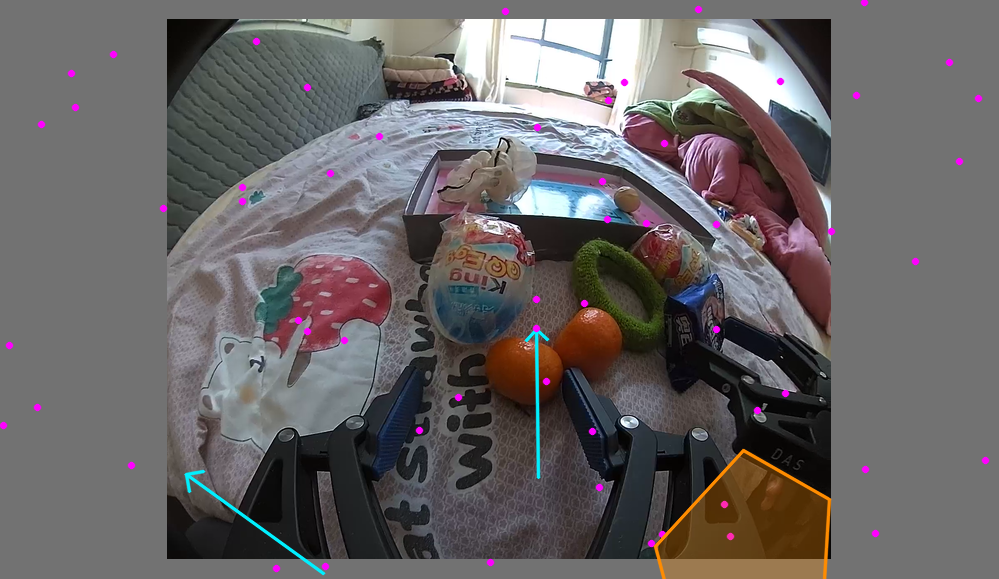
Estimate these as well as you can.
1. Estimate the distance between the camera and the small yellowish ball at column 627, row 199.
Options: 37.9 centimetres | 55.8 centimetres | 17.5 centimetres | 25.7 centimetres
25.7 centimetres
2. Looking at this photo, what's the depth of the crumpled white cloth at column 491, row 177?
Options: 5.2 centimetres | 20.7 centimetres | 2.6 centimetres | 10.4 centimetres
20.7 centimetres
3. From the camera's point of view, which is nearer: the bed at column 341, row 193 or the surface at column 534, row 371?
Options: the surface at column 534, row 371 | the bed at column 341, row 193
the surface at column 534, row 371
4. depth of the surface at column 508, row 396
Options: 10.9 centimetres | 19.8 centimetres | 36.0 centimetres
10.9 centimetres
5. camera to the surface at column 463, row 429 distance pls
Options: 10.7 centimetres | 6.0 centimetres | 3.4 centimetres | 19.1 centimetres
10.7 centimetres
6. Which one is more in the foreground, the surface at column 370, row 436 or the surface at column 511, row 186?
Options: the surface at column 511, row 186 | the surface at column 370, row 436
the surface at column 370, row 436
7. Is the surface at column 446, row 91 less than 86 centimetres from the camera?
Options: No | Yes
No
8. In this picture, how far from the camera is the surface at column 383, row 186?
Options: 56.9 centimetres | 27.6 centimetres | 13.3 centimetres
27.6 centimetres
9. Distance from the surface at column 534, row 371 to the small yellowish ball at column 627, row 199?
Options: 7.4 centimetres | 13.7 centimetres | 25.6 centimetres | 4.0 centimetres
25.6 centimetres
